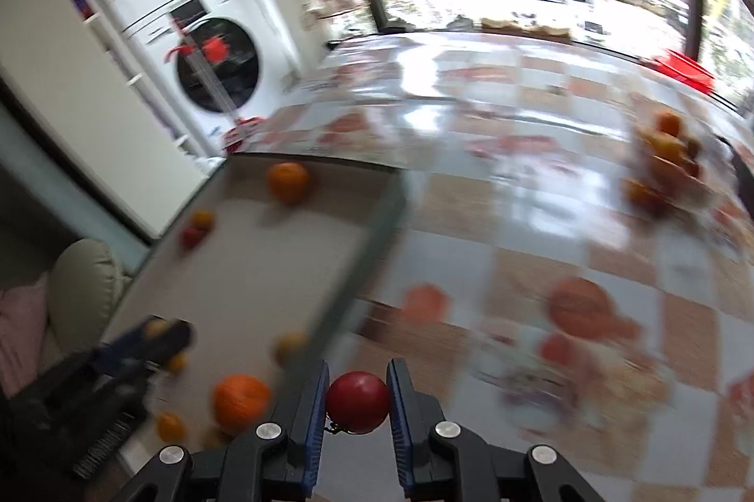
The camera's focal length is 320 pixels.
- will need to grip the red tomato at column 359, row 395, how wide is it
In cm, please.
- about 2.2cm
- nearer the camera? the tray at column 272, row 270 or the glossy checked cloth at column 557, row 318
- the glossy checked cloth
